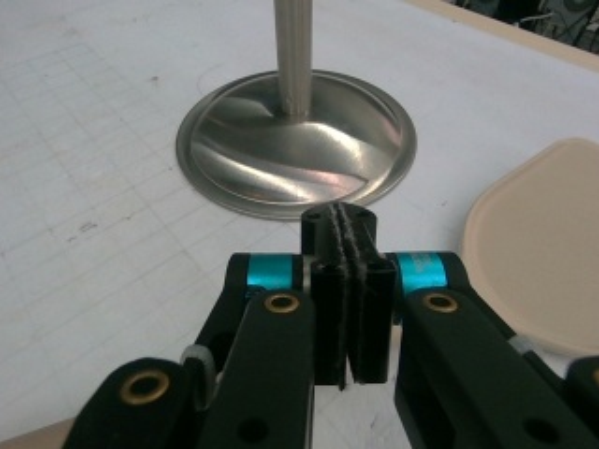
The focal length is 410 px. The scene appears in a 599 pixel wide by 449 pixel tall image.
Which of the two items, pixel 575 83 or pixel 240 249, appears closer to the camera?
pixel 240 249

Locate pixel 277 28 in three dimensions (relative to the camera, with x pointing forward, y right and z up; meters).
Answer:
(0.207, -0.011, 0.100)

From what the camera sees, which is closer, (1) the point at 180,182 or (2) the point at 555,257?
(2) the point at 555,257

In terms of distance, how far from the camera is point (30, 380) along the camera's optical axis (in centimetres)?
15.6

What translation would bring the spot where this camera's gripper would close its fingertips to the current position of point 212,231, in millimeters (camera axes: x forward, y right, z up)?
(92, -51, 3)

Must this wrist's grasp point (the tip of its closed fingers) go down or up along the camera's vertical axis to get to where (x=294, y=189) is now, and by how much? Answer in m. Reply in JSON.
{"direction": "up", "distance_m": 0.025}

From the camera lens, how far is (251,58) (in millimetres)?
321

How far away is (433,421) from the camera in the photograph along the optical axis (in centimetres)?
6.3

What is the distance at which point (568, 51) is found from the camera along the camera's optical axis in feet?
1.070

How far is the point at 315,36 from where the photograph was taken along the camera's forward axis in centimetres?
34.5

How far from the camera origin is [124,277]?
7.38 inches

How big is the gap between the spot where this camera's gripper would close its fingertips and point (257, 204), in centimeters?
10.5

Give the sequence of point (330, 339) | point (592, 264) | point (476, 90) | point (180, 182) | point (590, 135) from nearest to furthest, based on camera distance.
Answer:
point (330, 339) < point (592, 264) < point (180, 182) < point (590, 135) < point (476, 90)

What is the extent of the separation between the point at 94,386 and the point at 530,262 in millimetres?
187

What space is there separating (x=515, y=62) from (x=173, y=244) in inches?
11.26

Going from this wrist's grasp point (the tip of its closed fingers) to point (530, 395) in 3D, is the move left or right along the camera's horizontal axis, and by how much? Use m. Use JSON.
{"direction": "right", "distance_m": 0.021}

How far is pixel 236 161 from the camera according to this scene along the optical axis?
23.1 centimetres

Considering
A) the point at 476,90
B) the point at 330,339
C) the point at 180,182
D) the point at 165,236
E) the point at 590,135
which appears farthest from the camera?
the point at 476,90

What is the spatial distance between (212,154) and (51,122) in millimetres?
124

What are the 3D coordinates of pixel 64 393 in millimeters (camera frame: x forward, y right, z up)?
(153, -90, -65)

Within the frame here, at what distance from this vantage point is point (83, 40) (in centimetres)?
35.0

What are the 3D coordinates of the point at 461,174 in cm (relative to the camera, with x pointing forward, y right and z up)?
(23.0, 9.1, 2.8)

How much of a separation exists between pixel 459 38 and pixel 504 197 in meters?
0.208

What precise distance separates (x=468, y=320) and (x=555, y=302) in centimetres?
13.6

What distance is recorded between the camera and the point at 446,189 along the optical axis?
0.729 ft

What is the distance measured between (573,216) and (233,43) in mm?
278
